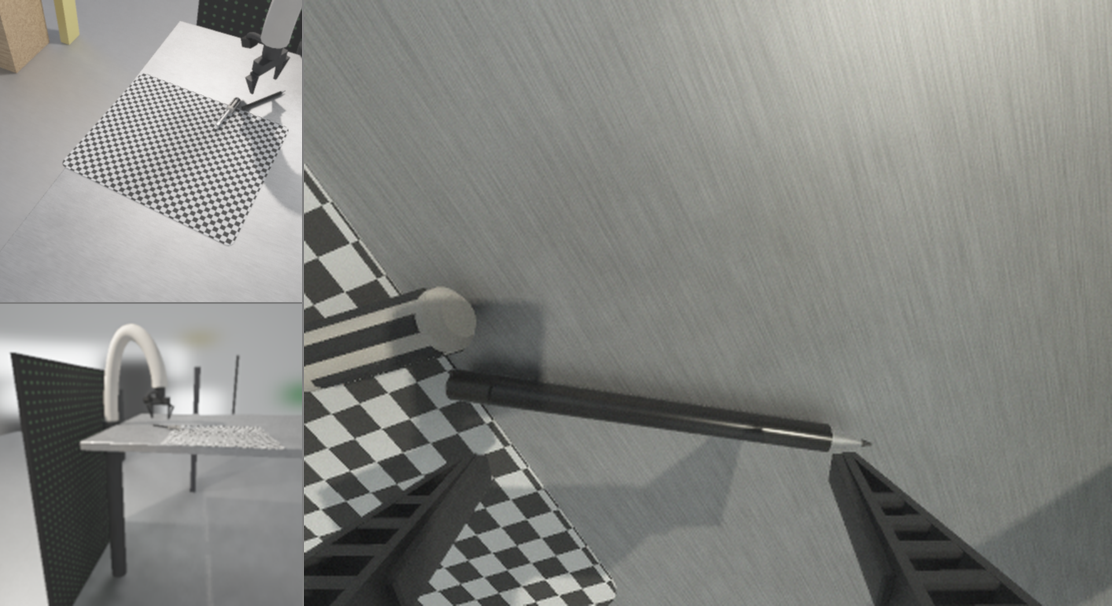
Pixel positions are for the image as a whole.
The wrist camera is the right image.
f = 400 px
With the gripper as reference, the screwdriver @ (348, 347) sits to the left.
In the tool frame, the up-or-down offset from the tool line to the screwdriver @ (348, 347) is 22 millimetres up.
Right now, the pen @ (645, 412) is 33 millimetres from the gripper tips.
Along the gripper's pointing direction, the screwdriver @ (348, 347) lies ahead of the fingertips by 19 millimetres.
